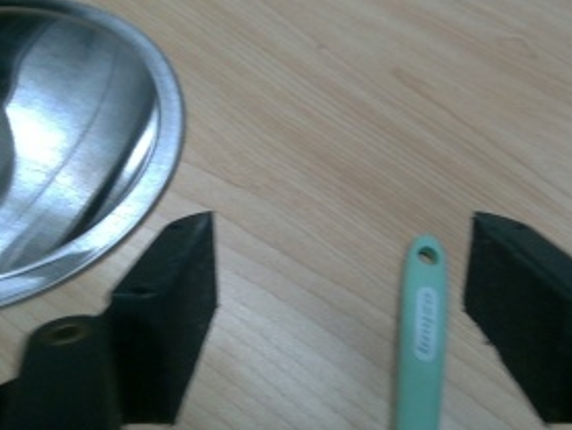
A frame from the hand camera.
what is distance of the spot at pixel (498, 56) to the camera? From where the picture was taken, the spot at pixel (498, 56) is about 8.4 inches away.
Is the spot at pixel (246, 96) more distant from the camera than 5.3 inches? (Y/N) Y
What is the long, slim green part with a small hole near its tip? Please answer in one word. Handle
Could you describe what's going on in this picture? A close-up view looks down on a light wood-grain surface, with two dark gripper fingers reaching in from the lower corners. A shiny metal container with a rounded rim is partly visible at the upper left. A mint-green handle with a hole near its end lies toward the lower right.
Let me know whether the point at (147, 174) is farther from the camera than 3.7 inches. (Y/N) Y
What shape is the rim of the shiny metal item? The visible part of the rim is curved, as if it were round.
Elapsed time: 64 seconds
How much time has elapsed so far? 64 seconds have elapsed.
